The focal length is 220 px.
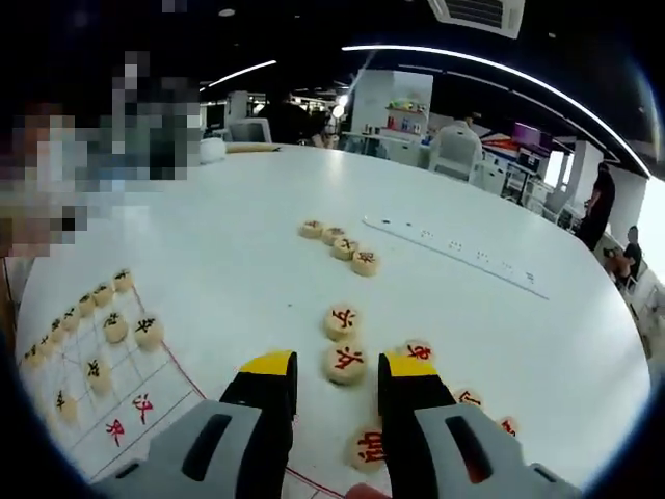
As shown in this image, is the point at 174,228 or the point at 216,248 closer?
the point at 216,248

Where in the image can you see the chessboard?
(125, 416)

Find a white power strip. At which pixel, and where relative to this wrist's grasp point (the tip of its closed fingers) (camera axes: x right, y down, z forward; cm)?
(456, 257), offset (13.9, -4.8, 11.8)

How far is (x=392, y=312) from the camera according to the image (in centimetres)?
16.9

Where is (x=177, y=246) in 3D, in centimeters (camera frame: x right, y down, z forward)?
(-19.3, -0.5, 21.3)

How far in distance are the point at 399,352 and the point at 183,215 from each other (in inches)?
13.58

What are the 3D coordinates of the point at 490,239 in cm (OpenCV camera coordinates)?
(26.0, -2.0, 30.4)

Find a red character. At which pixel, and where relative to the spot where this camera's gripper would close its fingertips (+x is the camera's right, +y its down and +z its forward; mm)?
[345,362], offset (-6, 11, -9)

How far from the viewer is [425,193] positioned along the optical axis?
45.7 centimetres

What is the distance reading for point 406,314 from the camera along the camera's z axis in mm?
167

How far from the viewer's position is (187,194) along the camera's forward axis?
35.9 centimetres

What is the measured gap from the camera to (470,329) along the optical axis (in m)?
0.154

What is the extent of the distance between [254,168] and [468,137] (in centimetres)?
217.1

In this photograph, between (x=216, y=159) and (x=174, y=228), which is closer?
(x=174, y=228)

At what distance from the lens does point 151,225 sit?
0.827 ft

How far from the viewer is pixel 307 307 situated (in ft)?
0.548

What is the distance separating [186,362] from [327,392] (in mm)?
96

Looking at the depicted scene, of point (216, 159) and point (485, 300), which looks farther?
point (216, 159)

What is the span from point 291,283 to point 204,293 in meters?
0.080

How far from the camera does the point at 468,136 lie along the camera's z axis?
172.3 cm
